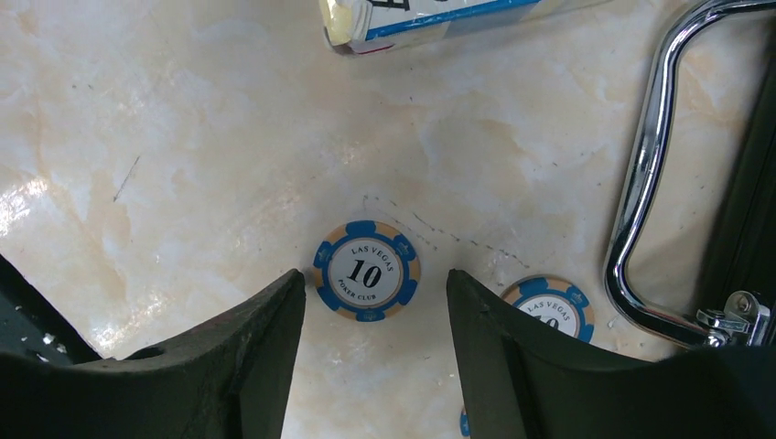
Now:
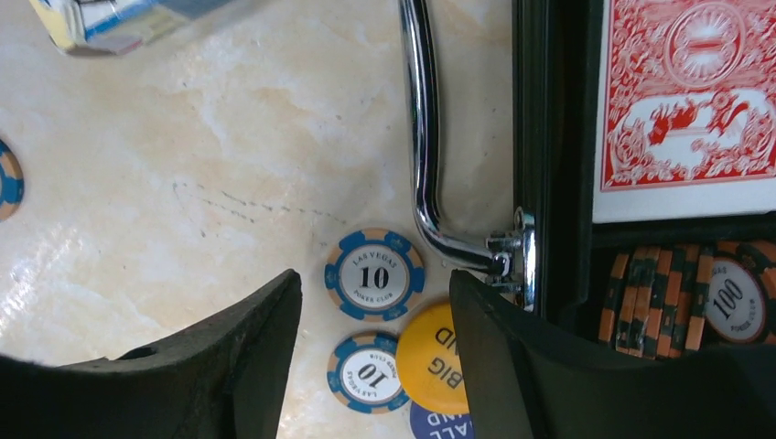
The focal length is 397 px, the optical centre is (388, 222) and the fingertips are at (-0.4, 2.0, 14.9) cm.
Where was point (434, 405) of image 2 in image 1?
out of view
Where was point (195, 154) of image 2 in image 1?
[398, 169]
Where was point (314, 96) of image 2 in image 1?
[537, 138]
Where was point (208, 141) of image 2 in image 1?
[416, 159]
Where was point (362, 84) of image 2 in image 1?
[587, 137]
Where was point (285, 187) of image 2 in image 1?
[479, 220]
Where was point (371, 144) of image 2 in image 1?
[577, 196]
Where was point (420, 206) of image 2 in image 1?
[613, 265]
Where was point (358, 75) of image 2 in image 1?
[586, 128]
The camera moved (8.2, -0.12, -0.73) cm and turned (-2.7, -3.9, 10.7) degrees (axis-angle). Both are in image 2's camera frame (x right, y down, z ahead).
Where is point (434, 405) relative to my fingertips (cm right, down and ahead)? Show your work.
Same point in image 1: out of view, so can't triangulate
Depth ≈ 16.6 cm
Right of the camera = (x − centre x) × depth ÷ focal length = (434 − 388) × 16.6 ÷ 397 = 1.9 cm
Down from the camera = (y − centre y) × depth ÷ focal length = (405 − 222) × 16.6 ÷ 397 = 7.7 cm
Offset = (right, down, depth) − fingertips = (1.9, 7.7, 16.6) − (-0.4, 2.0, 14.9) = (2.3, 5.7, 1.7) cm
Is that point where the fingertips would close? no
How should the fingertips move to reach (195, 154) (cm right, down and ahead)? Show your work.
Same point in image 1: (398, 169)
Lens distortion: small
Corrected for the turn = (398, 169) rotated by (2.7, 3.9, -10.7) degrees = (413, 146)
Parallax in x = 413 − 195 = 218 px
Pixels from centre = 413 − 388 = 25 px
Depth = (focal length × move right − pixels from centre × move ahead) ÷ parallax = (397 × 8.2 − 25 × (-0.73)) ÷ 218 = (3255.4 − (-18.25)) ÷ 218 = 3273.65 ÷ 218 = 15.0 cm
Right of the camera = (x − centre x) × depth ÷ focal length = (195 − 388) × 15.0 ÷ 397 = -7.3 cm
Down from the camera = (y − centre y) × depth ÷ focal length = (154 − 222) × 15.0 ÷ 397 = -2.6 cm
Offset = (right, down, depth) − fingertips = (-7.3, -2.6, 15.0) − (-0.4, 2.0, 14.9) = (-6.9, -4.6, 0.1) cm
Is that point where the fingertips would close? no
